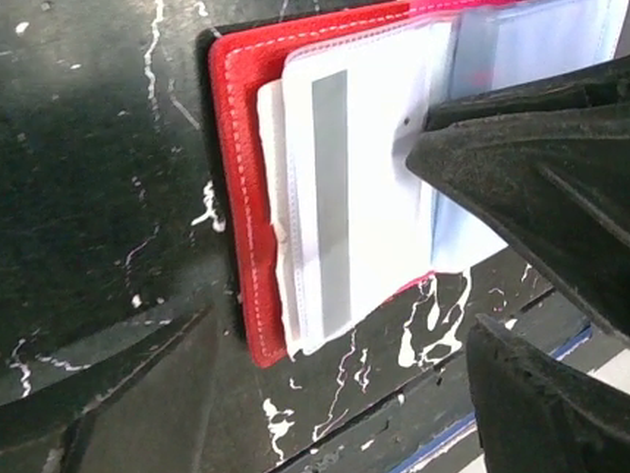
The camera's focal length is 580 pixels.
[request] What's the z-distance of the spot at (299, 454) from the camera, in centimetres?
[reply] 24.9
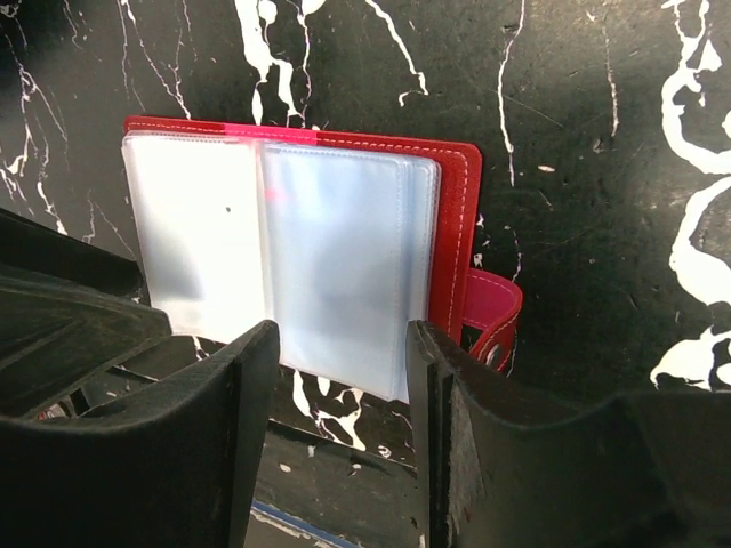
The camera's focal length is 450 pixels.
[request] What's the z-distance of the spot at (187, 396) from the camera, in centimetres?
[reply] 8.1
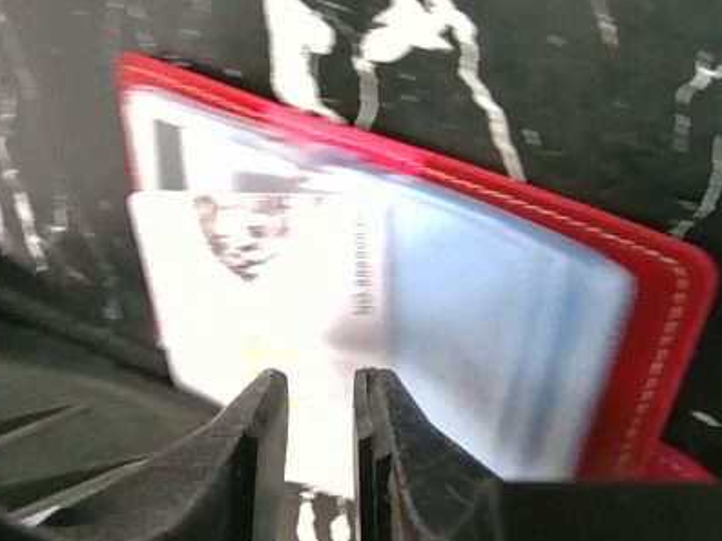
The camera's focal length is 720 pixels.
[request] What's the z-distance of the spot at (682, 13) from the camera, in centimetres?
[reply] 10.5
